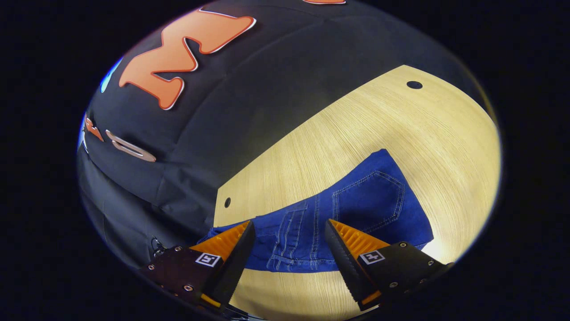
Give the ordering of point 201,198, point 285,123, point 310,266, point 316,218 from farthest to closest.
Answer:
point 201,198
point 285,123
point 316,218
point 310,266

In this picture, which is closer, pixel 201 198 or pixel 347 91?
pixel 347 91

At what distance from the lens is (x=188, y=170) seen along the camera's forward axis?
1.736 ft

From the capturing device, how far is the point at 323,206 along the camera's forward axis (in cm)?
24.3

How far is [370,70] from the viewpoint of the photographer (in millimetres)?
309

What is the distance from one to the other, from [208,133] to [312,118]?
0.355 meters

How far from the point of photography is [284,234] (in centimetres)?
25.2

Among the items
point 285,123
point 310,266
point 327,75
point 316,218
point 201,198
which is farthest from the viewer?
point 201,198

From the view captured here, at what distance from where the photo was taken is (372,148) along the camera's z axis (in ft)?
0.880

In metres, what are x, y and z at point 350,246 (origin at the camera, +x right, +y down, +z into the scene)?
(0.050, 0.074, 0.086)

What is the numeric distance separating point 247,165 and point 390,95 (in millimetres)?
611

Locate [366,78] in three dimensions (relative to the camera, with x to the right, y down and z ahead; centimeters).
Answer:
(26.9, -32.3, 34.1)

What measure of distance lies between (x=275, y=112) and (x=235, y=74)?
182 mm

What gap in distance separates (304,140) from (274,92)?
18.9 cm

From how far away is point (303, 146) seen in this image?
0.428 m

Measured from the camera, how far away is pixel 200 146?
0.445m

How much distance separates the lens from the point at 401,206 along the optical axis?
0.135 meters

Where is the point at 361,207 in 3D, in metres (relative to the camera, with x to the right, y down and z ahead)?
(0.112, 0.073, 0.181)

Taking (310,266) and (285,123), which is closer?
(310,266)

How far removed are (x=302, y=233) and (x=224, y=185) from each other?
571 mm

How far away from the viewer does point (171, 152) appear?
1.390 ft

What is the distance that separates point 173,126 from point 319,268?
0.549m

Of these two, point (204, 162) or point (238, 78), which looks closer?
point (238, 78)
